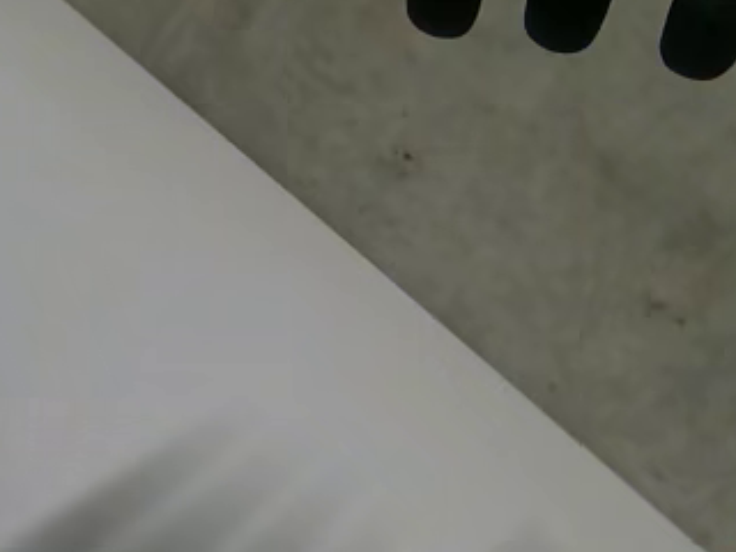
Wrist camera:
the surface at [17, 399]-to-surface at [426, 546] depth gap (m):
0.096
the surface at [606, 90] depth (m):
0.627
the surface at [42, 86] depth value (m):
0.553
viewer distance to the surface at [399, 192] (m):
0.680
depth reading for the surface at [555, 401] (m):
0.667
